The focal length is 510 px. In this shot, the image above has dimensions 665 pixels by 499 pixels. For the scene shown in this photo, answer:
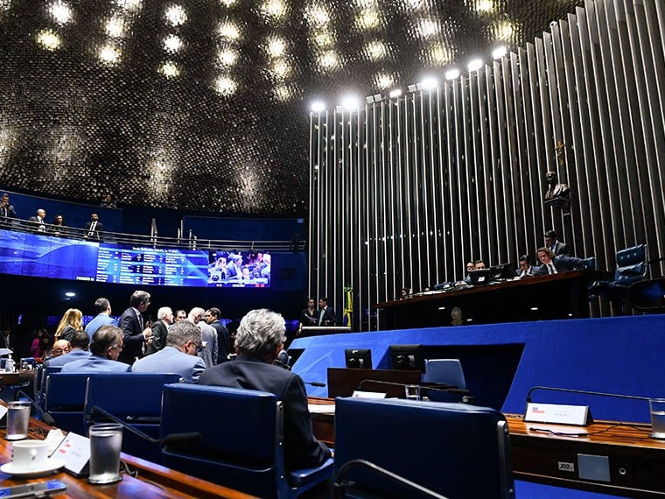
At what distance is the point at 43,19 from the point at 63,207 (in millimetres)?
5784

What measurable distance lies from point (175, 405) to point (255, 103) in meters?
12.1

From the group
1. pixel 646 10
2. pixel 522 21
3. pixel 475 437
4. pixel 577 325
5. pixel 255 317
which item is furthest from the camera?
pixel 522 21

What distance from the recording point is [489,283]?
565 cm

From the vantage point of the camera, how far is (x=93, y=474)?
1.05m

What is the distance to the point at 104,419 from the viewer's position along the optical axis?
2.19 metres

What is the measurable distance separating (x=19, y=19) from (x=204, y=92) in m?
3.90

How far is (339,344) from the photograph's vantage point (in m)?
6.16

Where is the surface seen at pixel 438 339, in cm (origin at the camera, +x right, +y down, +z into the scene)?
(93, 79, 449)

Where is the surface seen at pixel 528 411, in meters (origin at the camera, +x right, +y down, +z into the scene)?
(0.82, 0.68, 2.15)

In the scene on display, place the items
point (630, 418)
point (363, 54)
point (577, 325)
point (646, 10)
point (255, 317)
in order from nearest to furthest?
point (255, 317) < point (630, 418) < point (577, 325) < point (646, 10) < point (363, 54)

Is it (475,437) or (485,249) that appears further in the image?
(485,249)

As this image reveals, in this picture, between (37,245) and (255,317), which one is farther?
(37,245)

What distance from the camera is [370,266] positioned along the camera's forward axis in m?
11.5

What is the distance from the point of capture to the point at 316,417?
8.21ft

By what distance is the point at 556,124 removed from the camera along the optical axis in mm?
8135

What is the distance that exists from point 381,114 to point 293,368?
23.8 ft

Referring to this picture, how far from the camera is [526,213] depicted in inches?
338

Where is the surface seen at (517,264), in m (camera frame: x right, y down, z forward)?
(3.14, 0.26, 8.70)

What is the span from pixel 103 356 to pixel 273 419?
2.28 metres

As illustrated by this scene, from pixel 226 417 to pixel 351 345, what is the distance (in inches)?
171

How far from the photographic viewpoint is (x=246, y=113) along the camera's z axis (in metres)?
13.2
